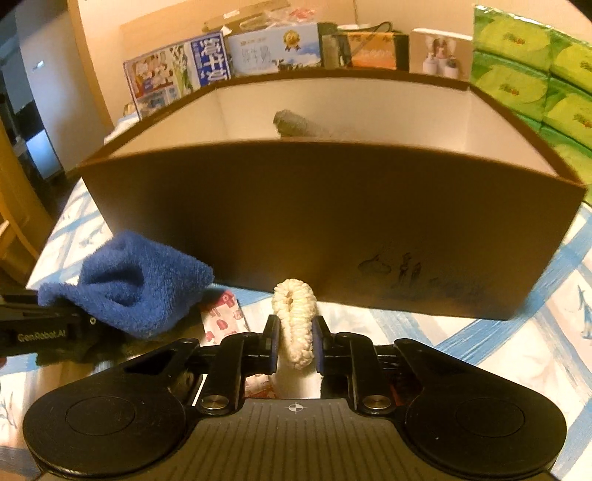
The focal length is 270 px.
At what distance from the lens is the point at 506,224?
0.356 feet

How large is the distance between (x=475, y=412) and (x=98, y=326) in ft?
0.703

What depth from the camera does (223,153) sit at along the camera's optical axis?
4.96 inches

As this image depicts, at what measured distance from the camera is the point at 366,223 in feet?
0.445

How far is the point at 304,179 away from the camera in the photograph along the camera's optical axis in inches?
4.96

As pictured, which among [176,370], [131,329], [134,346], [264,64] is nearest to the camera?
[176,370]

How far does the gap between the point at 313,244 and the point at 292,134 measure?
0.135 meters

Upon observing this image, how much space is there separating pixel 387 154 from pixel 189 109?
11.15 inches

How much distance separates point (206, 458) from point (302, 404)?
0.085 feet

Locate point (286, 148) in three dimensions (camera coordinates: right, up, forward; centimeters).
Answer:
(-0.4, 4.7, 11.6)

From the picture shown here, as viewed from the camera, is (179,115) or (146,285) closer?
(146,285)

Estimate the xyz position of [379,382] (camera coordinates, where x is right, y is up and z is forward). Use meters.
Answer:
(0.022, -0.033, 0.064)

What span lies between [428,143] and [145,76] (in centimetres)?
68.7

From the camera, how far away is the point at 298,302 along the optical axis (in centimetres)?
14.4

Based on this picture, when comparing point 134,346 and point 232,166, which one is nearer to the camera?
point 232,166

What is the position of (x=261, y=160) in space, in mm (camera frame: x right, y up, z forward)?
(-16, 45, 124)

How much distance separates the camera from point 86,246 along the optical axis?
0.937 ft

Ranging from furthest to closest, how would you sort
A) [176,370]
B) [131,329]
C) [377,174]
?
[131,329]
[377,174]
[176,370]

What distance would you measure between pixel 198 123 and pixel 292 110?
0.124 meters

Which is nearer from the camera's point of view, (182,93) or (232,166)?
(232,166)

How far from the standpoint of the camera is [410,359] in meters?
0.075

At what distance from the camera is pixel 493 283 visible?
0.453 ft

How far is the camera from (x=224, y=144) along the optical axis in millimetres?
122
